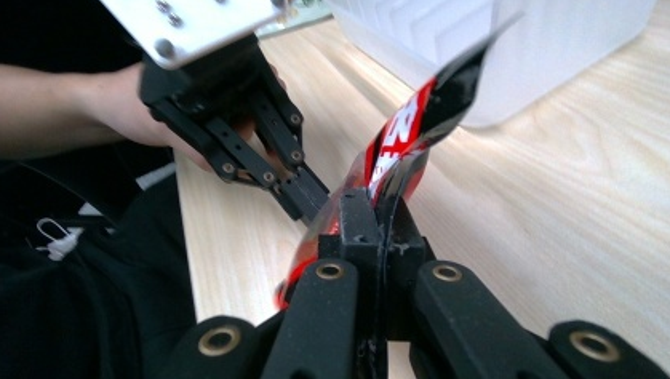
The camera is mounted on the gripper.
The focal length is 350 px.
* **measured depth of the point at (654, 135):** 174 millimeters
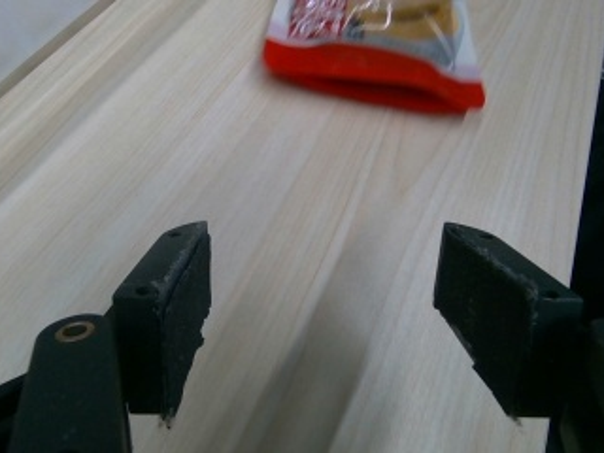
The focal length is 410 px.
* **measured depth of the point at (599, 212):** 246 millimeters
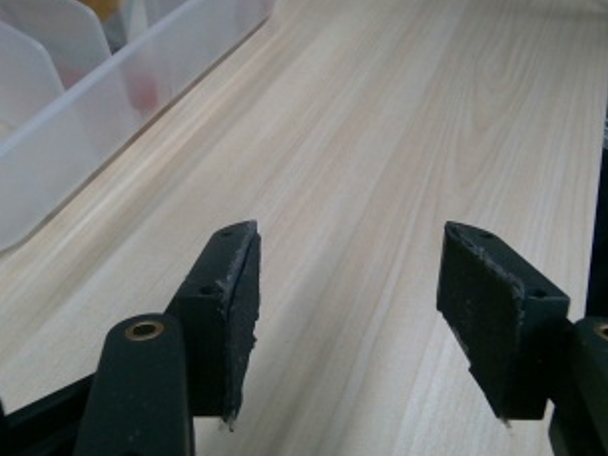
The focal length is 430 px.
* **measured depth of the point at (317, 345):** 164 millimeters
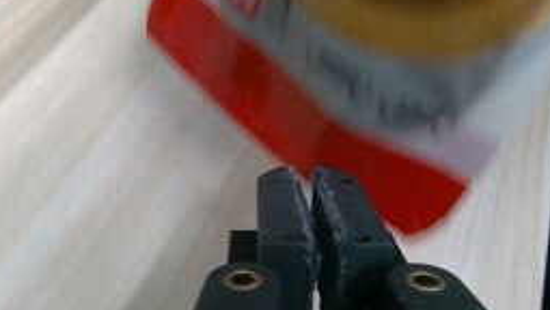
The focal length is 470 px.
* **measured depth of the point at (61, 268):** 126 millimeters
